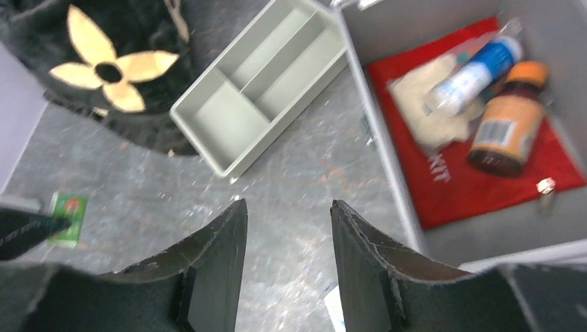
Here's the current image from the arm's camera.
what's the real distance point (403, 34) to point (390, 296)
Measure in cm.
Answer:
Estimated: 33.6 centimetres.
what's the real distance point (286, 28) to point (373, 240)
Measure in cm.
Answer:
Estimated: 42.0 centimetres.
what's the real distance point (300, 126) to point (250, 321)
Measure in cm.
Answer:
Estimated: 23.6 centimetres.
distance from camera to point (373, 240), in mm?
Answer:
Close to 94 millimetres.
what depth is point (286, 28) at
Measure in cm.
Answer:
Its depth is about 45.4 centimetres.
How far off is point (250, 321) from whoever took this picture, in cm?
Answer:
36.3 centimetres or so.
